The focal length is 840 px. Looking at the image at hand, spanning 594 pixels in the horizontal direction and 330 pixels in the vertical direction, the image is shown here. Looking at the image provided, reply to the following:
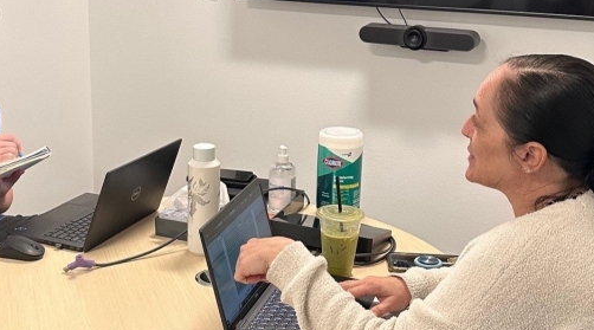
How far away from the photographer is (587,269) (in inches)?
46.6

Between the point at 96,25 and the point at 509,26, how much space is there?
164 cm

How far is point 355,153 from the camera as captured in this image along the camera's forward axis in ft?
6.20

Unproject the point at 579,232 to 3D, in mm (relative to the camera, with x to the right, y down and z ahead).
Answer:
(393, 95, 1210)

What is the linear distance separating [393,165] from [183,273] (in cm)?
151

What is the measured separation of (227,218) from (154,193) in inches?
21.5

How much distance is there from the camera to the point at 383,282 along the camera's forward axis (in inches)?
58.7

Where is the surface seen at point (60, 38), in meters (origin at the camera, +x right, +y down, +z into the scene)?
(-0.95, -0.51, 3.37)

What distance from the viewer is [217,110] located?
328 cm

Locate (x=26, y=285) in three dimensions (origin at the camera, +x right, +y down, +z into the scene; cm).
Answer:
(-51, 23, 154)

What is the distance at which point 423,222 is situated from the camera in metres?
3.03

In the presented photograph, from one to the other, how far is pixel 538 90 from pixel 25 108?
2.45 metres

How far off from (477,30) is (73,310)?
180cm

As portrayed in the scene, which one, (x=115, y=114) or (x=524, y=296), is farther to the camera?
(x=115, y=114)

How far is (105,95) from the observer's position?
3.49m

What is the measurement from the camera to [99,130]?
3.55m

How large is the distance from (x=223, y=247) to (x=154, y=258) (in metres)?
0.38

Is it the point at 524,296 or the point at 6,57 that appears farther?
the point at 6,57

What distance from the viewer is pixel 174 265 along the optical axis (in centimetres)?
167

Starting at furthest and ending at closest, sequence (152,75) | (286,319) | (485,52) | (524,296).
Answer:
(152,75) > (485,52) > (286,319) > (524,296)

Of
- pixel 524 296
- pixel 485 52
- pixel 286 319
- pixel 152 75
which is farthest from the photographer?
pixel 152 75

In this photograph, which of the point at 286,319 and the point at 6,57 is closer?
the point at 286,319

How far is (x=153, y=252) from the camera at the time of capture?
1726mm
